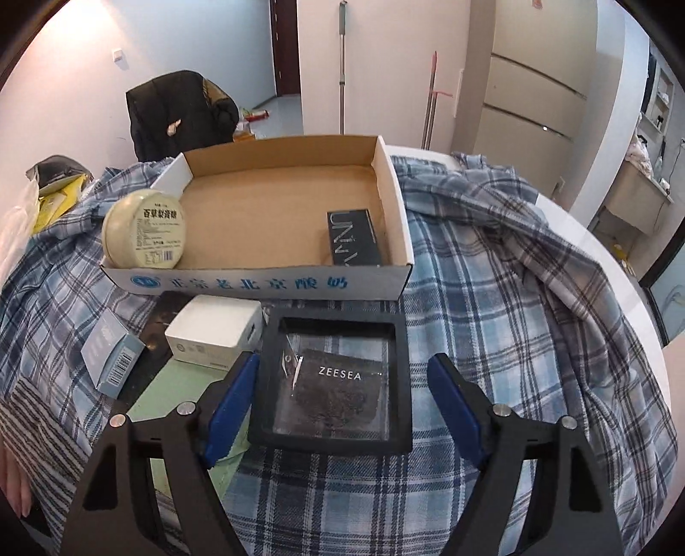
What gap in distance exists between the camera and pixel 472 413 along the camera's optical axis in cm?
6.7

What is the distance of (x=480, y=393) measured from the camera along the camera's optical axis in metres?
0.08

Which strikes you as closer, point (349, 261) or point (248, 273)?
point (248, 273)

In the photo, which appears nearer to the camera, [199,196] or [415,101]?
[199,196]

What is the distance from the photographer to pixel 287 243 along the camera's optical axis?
0.21 metres

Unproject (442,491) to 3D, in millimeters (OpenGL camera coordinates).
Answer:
(55, -111, -102)

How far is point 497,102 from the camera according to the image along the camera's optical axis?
0.76 m

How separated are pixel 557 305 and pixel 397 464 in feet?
0.58

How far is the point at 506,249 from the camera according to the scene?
0.20 metres

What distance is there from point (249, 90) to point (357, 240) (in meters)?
3.71

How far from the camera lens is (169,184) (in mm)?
235

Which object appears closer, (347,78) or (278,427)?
(278,427)

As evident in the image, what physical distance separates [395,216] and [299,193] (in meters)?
0.11

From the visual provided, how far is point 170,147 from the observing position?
1064 mm

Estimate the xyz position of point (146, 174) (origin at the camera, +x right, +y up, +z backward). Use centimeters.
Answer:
(-27.9, 16.0, -27.6)

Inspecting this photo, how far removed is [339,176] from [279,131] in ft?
8.29

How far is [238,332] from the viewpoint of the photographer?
131 mm

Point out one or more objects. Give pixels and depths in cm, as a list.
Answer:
- round cream tin (146, 233): 15.2 cm
- cardboard box (266, 282): 16.0 cm
- black carton (353, 238): 18.9 cm
- green card (171, 398): 10.8 cm
- white adapter box (214, 332): 13.0 cm
- black-framed ZEESEA case (334, 385): 11.0 cm
